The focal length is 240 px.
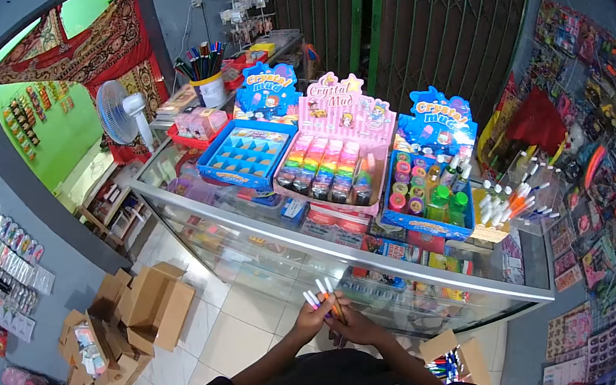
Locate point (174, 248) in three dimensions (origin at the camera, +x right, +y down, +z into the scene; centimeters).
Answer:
(-108.1, 44.9, 170.0)

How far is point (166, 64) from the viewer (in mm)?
1504

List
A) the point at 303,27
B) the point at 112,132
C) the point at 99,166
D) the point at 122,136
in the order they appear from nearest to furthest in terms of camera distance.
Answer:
the point at 112,132 → the point at 122,136 → the point at 99,166 → the point at 303,27

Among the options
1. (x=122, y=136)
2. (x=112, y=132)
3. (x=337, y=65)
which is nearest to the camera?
(x=112, y=132)

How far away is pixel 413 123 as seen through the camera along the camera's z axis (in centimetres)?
60.7

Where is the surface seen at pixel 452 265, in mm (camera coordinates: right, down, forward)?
(479, 235, 670)

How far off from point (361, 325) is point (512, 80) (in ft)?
7.957

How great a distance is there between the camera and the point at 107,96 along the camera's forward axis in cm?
91.2

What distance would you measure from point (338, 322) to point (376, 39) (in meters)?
2.315

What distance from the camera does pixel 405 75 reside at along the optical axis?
2094mm

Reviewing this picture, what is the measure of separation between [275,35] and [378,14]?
3.171ft

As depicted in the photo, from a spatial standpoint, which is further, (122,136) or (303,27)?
(303,27)

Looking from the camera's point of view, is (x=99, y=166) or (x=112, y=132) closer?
(x=112, y=132)

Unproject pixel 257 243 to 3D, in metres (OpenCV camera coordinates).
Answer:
(-0.169, 0.169, 0.784)

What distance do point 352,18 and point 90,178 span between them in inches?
104.14

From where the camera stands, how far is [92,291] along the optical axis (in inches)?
43.57

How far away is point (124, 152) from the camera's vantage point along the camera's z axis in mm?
1437

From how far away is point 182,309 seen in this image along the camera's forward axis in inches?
44.91

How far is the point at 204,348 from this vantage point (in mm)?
1245

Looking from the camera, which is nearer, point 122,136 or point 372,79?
point 122,136

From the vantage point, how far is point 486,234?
20.06 inches

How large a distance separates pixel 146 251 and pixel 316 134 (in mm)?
1791

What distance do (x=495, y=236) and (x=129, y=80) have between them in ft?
6.926
